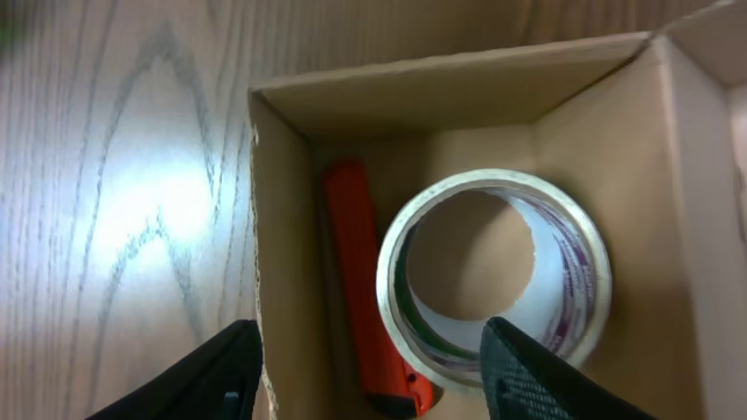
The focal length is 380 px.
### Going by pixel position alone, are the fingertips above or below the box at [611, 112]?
Below.

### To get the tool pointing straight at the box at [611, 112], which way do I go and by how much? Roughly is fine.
Right by 95 millimetres, up by 44 millimetres.

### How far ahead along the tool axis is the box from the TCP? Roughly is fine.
80 millimetres.

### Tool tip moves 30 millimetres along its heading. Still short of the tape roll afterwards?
Yes.

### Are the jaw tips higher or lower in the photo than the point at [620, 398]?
Higher.

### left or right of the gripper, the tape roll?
Right.

